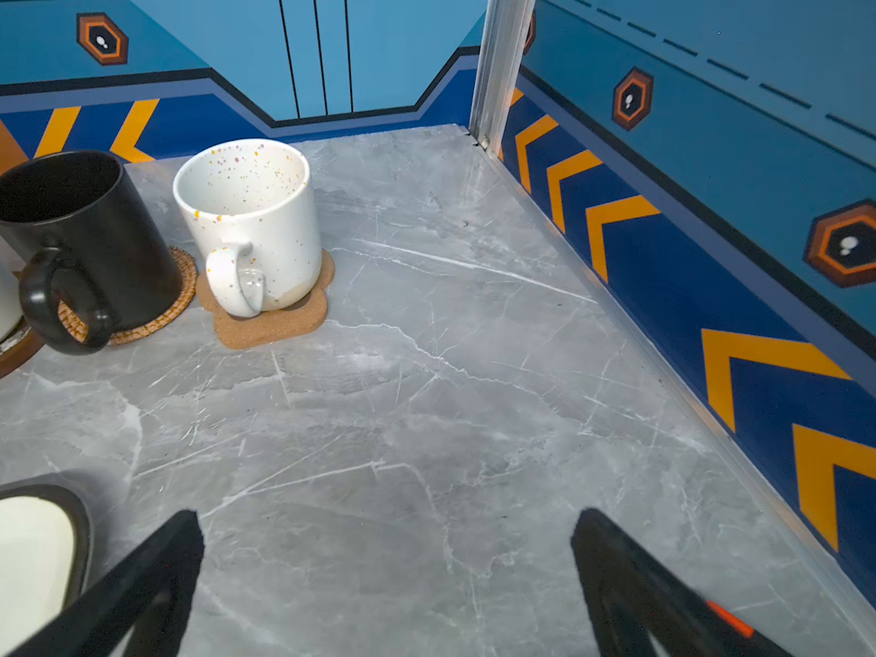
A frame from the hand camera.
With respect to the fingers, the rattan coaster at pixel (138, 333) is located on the left.
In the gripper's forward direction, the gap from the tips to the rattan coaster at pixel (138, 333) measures 19.5 centimetres.
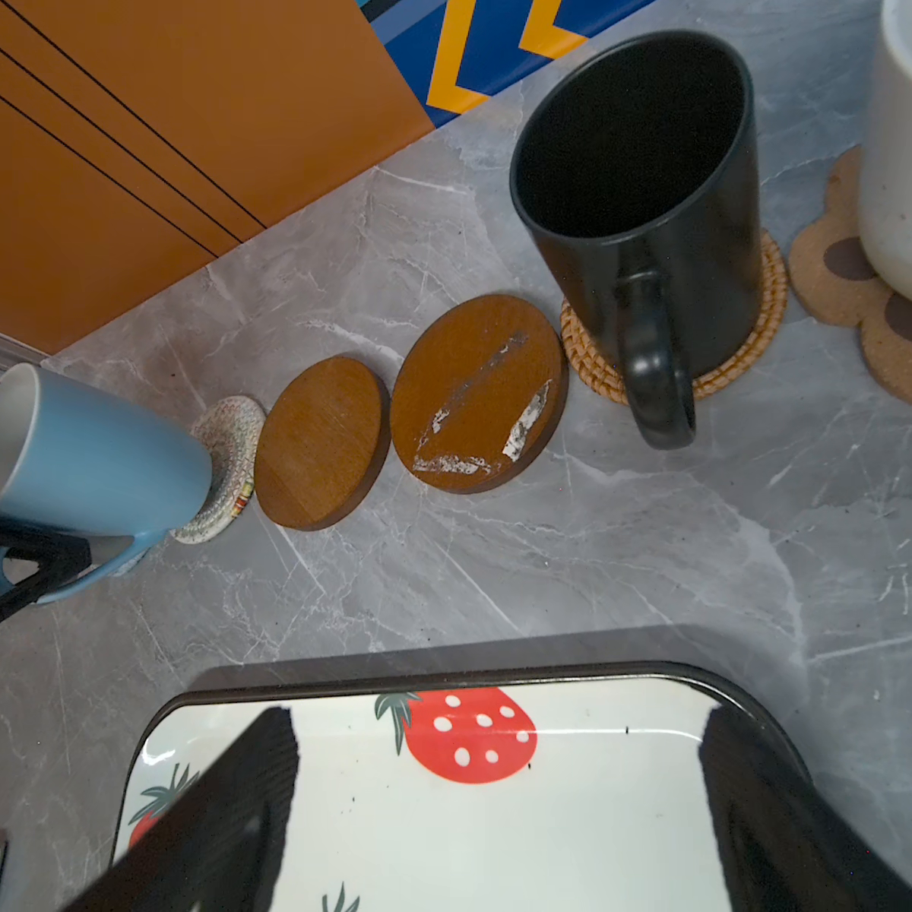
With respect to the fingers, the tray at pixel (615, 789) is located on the right.
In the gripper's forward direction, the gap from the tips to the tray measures 5.5 centimetres.
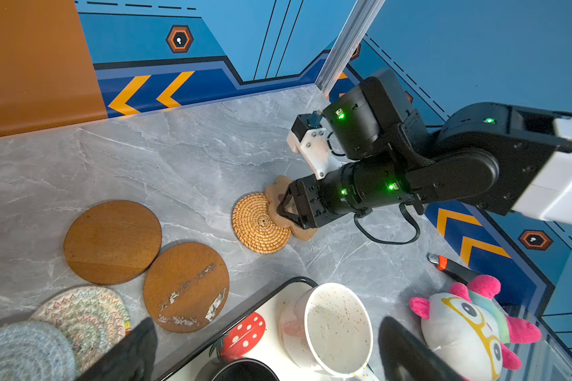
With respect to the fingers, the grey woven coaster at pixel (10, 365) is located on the left.
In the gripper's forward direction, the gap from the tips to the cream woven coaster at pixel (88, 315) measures 12.2 centimetres.
